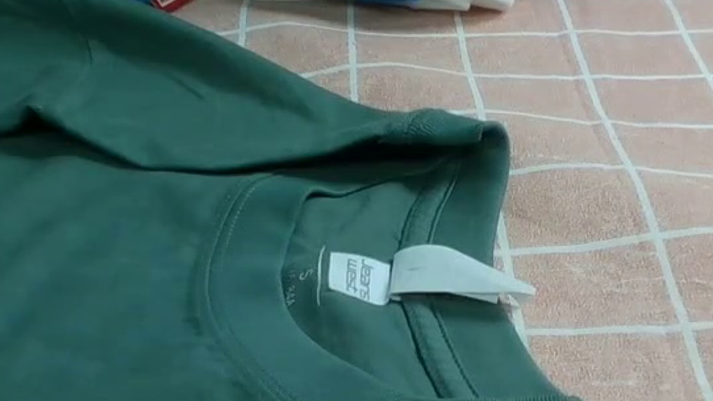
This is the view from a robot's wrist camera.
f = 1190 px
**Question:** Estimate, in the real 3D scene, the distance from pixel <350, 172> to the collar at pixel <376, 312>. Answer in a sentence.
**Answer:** The vector from pixel <350, 172> to the collar at pixel <376, 312> has a length of 0.075 m.

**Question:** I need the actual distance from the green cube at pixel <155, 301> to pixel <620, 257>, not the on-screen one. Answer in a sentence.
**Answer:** I can't spot any green cube.

